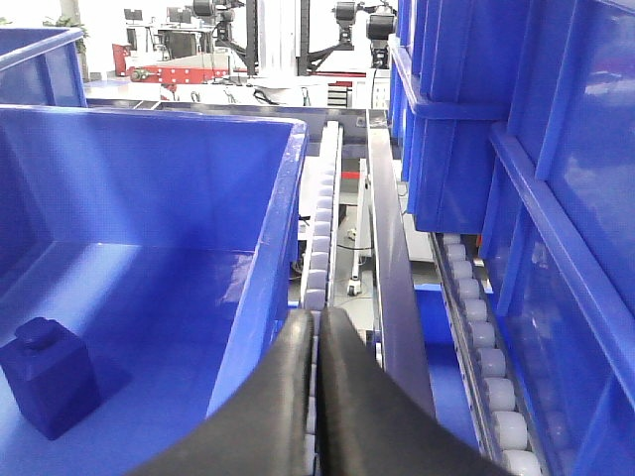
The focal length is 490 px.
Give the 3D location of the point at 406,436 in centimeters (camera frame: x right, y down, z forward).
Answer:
(1.2, 2.9, 6.7)

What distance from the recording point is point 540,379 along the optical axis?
0.417 m

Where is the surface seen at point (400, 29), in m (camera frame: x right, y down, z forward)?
(0.143, -0.333, 0.849)

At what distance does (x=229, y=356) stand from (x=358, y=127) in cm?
79.0

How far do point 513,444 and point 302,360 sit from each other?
0.393 m

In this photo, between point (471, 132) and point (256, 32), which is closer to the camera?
point (471, 132)

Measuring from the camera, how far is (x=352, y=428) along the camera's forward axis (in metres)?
0.069

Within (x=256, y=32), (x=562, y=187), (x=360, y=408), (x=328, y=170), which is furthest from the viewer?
(x=256, y=32)

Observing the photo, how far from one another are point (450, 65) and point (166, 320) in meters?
0.402

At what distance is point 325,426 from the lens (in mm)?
80

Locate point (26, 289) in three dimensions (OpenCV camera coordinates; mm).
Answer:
(-311, 72, 529)

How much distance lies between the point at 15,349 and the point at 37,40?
74.1 centimetres

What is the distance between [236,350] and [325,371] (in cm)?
16.7

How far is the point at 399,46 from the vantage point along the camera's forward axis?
2.742ft

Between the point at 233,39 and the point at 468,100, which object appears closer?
the point at 468,100

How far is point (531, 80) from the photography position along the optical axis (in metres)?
0.468

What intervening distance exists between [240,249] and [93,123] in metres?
0.212

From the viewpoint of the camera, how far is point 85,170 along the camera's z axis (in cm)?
55.5

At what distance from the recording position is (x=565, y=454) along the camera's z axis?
36.4 cm

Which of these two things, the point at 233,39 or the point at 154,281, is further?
the point at 233,39

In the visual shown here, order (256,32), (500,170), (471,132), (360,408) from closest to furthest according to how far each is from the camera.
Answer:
1. (360,408)
2. (500,170)
3. (471,132)
4. (256,32)

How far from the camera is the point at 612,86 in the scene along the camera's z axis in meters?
0.320

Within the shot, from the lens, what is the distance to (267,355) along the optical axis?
0.309 ft
